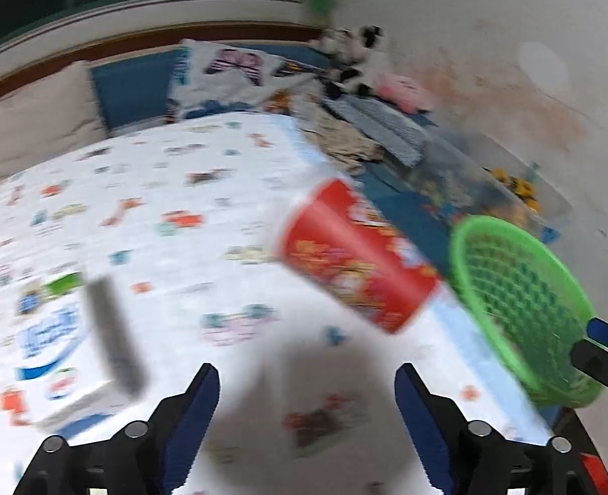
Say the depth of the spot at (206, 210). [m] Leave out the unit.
0.30
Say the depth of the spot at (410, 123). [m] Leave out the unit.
0.97
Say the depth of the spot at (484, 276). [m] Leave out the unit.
0.41
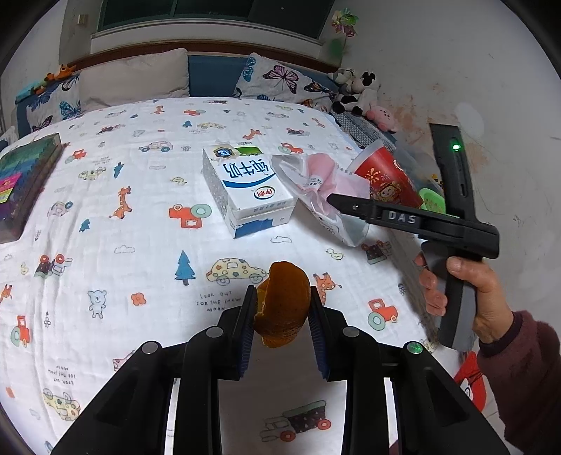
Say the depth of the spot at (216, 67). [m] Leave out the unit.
0.85
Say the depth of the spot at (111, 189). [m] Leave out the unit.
0.20
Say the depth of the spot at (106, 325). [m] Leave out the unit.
0.12
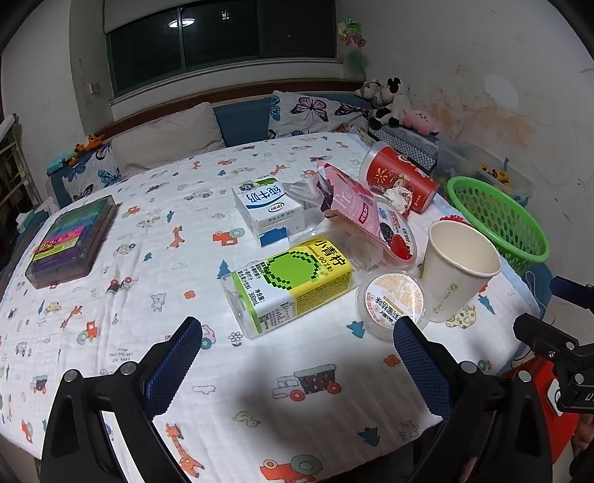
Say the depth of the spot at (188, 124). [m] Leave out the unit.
1.01
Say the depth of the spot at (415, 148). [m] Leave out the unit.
1.06
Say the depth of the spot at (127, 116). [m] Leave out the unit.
1.34
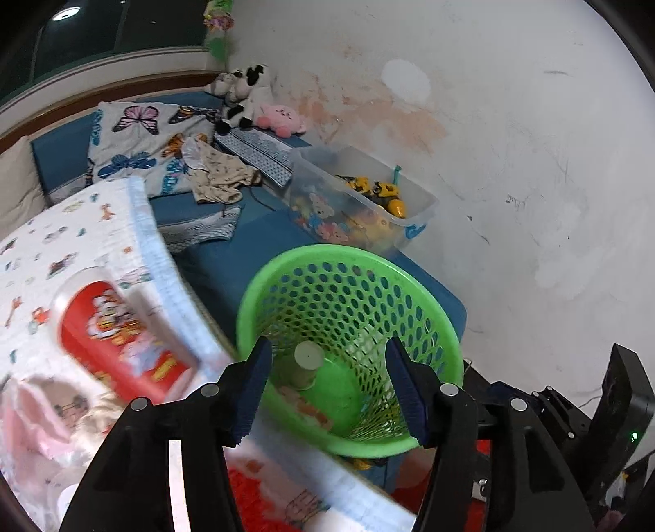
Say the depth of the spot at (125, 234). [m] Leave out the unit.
0.26
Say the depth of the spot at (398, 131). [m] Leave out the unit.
0.74
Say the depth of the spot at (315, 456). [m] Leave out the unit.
0.17
